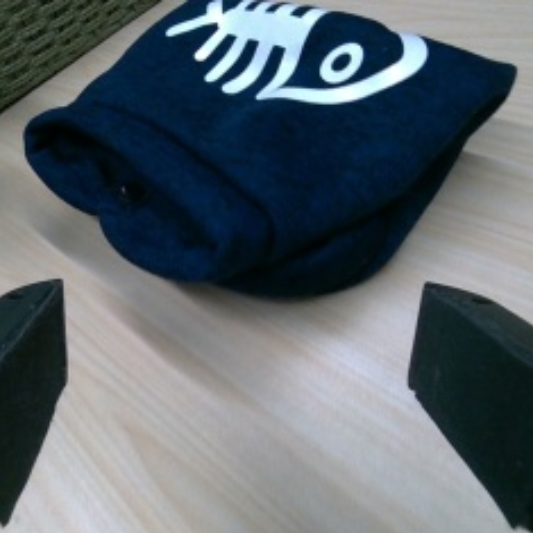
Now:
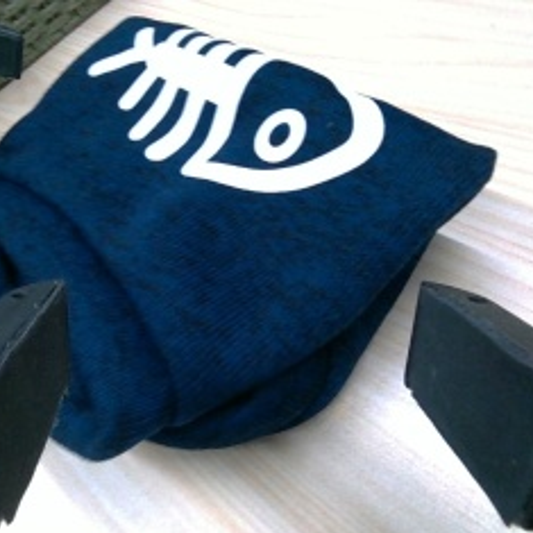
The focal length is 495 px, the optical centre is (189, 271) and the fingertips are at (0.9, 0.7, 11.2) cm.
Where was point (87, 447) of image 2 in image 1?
[200, 269]
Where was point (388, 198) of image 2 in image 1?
[435, 95]
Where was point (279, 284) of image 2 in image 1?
[348, 161]
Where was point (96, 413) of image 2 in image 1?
[212, 239]
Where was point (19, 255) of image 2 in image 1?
[128, 148]
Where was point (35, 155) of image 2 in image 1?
[126, 90]
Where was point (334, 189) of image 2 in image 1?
[389, 95]
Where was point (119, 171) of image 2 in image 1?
[201, 100]
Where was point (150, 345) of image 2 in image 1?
[248, 198]
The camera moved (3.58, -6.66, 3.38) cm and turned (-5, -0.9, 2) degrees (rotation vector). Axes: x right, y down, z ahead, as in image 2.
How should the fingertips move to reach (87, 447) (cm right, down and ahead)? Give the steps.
Same point in image 1: (200, 269)
Lens distortion: small
With the camera's turn undone = (200, 269) rotated by (5, 0.9, -2) degrees = (207, 225)
Parallax in y = 225 - 447 = -222 px
Pixels from centre = 225 - 271 = -46 px
Depth = (focal length × move down - pixels from centre × move ahead) / parallax = (495 × (-6.66) - (-46) × 3.38) / (-222) = (-3296.7 - (-155.48)) / (-222) = -3141.22 / (-222) = 14.1 cm
Right of the camera = (x - centre x) × depth / focal length = (87 - 189) × 14.1 / 495 = -2.9 cm
Down from the camera = (y - centre y) × depth / focal length = (447 - 271) × 14.1 / 495 = 5.0 cm
Offset = (right, down, depth) - fingertips = (-2.9, 5.0, 14.1) - (0.9, 0.7, 11.2) = (-3.8, 4.3, 2.9) cm
Between the fingers? no
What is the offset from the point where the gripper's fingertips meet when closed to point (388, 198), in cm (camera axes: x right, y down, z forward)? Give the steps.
Same point in image 1: (435, 95)
Lens distortion: small
With the camera's turn undone = (435, 95) rotated by (5, 0.9, -2) degrees = (447, 34)
Parallax in y = 34 - 198 = -164 px
Pixels from centre = 34 - 271 = -237 px
Depth = (focal length × move down - pixels from centre × move ahead) / parallax = (495 × (-6.66) - (-237) × 3.38) / (-164) = (-3296.7 - (-801.06)) / (-164) = -2495.64 / (-164) = 15.2 cm
Right of the camera = (x - centre x) × depth / focal length = (388 - 189) × 15.2 / 495 = 6.1 cm
Down from the camera = (y - centre y) × depth / focal length = (198 - 271) × 15.2 / 495 = -2.2 cm
Offset = (right, down, depth) - fingertips = (6.1, -2.2, 15.2) - (0.9, 0.7, 11.2) = (5.2, -2.9, 4.0) cm
Between the fingers? no
